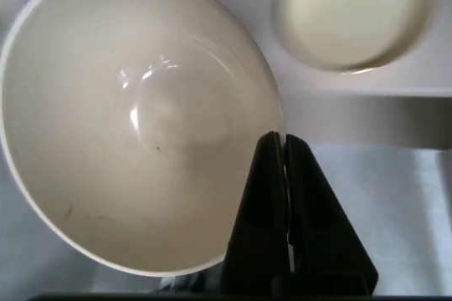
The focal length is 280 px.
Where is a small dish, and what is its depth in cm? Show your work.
Location: (351, 33)
Opposite edges: (279, 36), (418, 36)
Size in the image = 418 - 279 = 139 px
Real size ≈ 12.7 cm
Distance from the camera = focal length × real size / size in the image = 280 × 12.7 / 139 = 25.6 cm
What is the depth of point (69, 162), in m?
0.17
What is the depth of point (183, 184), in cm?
18.6
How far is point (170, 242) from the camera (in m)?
0.16
